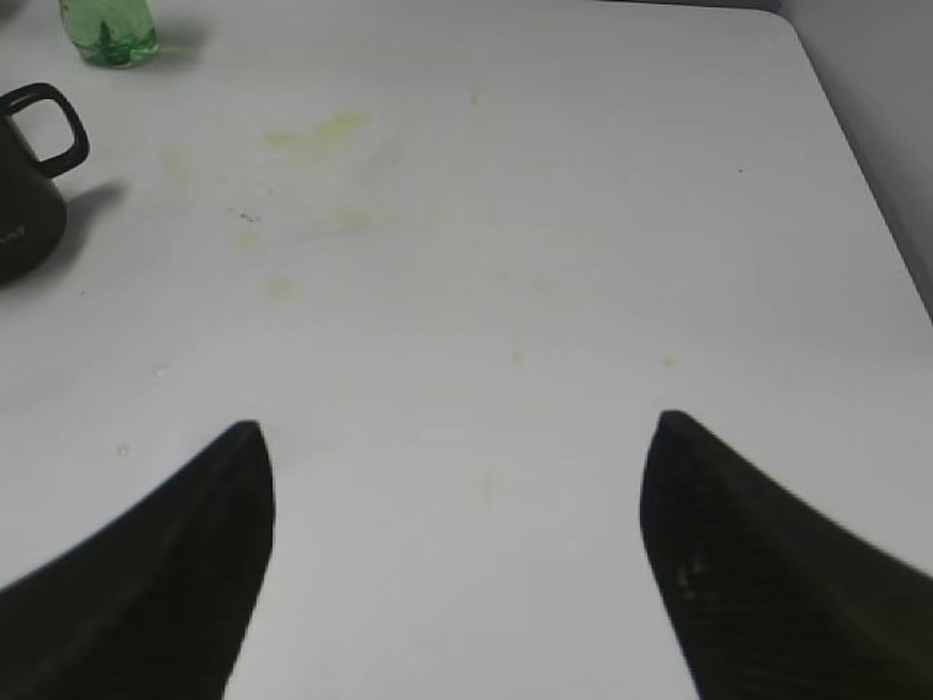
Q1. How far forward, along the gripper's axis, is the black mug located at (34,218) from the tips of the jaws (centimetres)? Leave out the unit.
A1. 28.7

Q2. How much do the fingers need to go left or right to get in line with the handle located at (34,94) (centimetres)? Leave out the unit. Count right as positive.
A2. -22.4

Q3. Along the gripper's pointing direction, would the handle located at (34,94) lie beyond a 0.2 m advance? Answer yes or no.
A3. yes

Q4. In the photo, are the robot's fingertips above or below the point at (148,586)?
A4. above

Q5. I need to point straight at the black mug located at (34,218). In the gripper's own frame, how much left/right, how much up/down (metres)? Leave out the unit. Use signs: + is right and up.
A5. [-0.227, -0.037]

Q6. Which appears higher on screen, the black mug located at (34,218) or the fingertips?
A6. the black mug located at (34,218)

